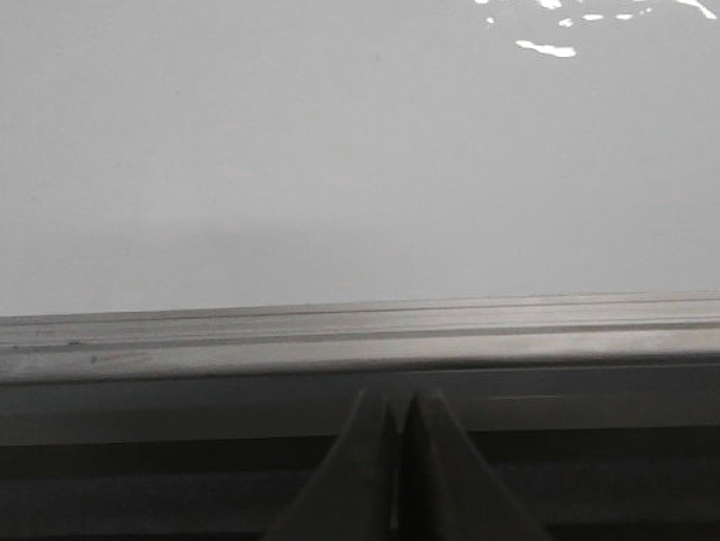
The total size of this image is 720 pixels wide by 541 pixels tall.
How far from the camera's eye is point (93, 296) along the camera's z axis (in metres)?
0.222

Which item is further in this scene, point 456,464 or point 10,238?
point 10,238

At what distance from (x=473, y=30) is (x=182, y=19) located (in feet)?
0.302

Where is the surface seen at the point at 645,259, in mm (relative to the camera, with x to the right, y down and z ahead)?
(86, -3, 207)

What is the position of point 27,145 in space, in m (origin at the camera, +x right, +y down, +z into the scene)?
(-0.104, -0.039, 0.227)

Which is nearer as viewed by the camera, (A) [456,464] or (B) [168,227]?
(A) [456,464]

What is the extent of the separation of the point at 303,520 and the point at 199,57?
0.180 metres

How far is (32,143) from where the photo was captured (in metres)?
0.227

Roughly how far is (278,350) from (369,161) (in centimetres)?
6.4

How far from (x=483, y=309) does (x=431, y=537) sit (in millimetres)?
139

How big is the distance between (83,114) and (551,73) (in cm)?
14.7

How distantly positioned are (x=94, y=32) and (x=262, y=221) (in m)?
0.082

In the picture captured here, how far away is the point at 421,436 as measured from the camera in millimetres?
96

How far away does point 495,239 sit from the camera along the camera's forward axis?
212mm

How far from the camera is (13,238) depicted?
0.225 m

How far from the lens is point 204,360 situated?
214 mm

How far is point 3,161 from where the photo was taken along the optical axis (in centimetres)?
22.7

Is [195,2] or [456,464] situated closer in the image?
[456,464]

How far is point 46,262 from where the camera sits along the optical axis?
8.82 inches

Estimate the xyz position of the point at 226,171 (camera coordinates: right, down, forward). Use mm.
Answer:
(-41, -31, 221)

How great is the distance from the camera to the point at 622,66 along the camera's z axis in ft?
0.691
